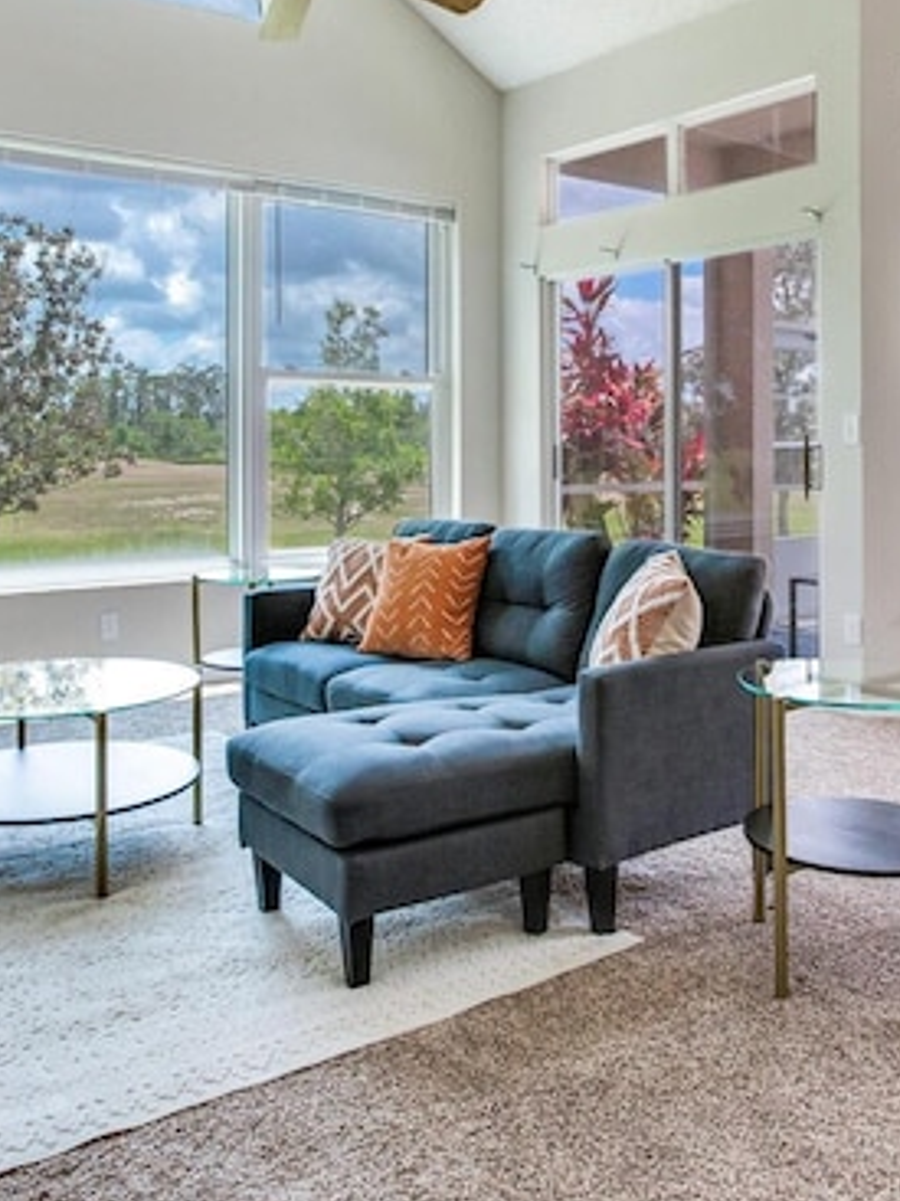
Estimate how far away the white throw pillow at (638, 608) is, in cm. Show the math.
Edge pixels: (652, 553), (652, 658)
True size ≈ 27.0 cm
Size in pixels = 658 - 553 = 105 px
Focal length ≈ 1140 px
Distance from the camera = focal length * true size / size in pixels = 1140 * 27.0 / 105 = 293.1 cm
